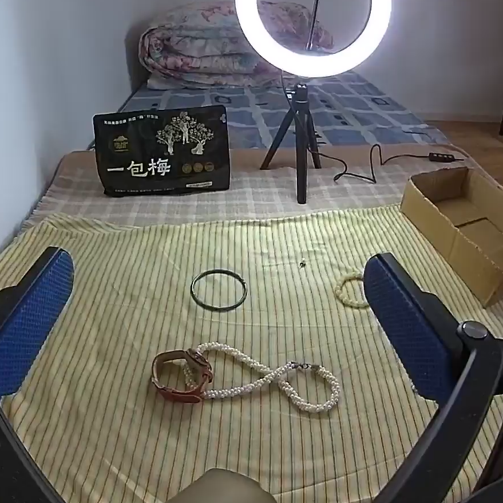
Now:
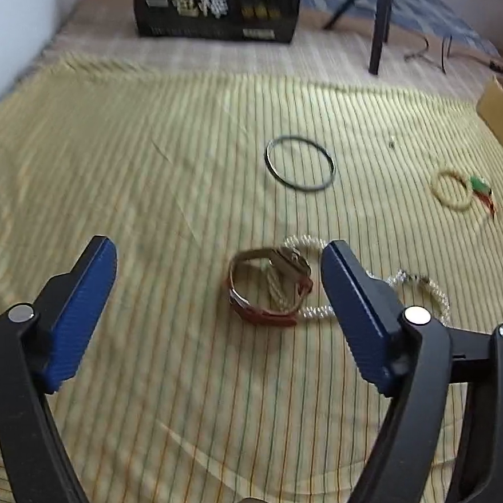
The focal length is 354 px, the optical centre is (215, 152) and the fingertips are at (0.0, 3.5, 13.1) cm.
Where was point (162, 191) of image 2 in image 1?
[115, 316]
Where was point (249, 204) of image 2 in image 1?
[175, 322]
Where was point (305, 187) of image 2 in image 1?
[220, 307]
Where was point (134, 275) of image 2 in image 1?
[93, 370]
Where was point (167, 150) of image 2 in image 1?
[119, 288]
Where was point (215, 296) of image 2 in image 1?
[147, 383]
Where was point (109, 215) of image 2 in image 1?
[78, 332]
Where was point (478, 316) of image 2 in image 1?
[374, 391]
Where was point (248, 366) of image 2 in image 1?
[166, 428]
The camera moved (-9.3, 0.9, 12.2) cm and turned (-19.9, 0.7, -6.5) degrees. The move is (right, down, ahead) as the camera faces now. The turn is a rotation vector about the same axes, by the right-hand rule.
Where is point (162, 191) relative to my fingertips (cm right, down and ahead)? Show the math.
Match in image 1: (115, 316)
Lens distortion: too large to triangulate
Estimated depth ≈ 29.0 cm
Right of the camera = (x - centre x) × depth / focal length = (162 - 215) × 29.0 / 354 = -4.3 cm
Down from the camera = (y - centre y) × depth / focal length = (191 - 152) × 29.0 / 354 = 3.2 cm
From the fingertips = (right, down, depth) - fingertips = (-4.3, 3.2, 29.0) - (0.0, 3.5, 13.1) = (-4.3, -0.3, 15.9) cm
Would the fingertips close on that exact spot? no
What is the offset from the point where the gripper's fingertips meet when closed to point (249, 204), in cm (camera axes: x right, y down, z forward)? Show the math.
Match in image 1: (175, 322)
Lens distortion: too large to triangulate
Estimated depth ≈ 28.8 cm
Right of the camera = (x - centre x) × depth / focal length = (249 - 215) × 28.8 / 354 = 2.8 cm
Down from the camera = (y - centre y) × depth / focal length = (204 - 152) × 28.8 / 354 = 4.2 cm
From the fingertips = (right, down, depth) - fingertips = (2.8, 4.2, 28.8) - (0.0, 3.5, 13.1) = (2.8, 0.7, 15.7) cm
Would the fingertips close on that exact spot? no
